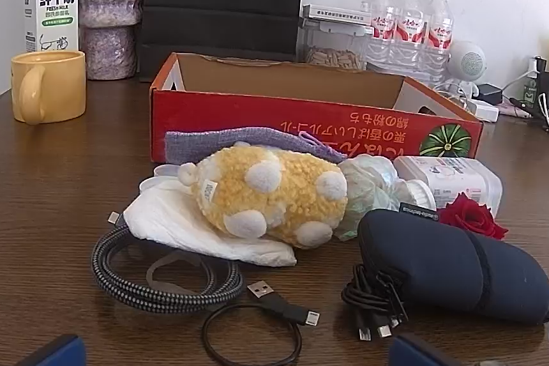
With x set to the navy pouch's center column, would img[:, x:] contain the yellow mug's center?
no
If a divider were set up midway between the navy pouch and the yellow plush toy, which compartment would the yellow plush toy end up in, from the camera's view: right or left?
left
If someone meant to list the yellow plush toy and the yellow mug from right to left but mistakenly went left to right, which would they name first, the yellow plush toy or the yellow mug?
the yellow mug
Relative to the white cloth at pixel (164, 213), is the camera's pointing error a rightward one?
yes
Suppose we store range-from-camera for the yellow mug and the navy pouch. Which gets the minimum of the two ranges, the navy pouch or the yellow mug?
the navy pouch
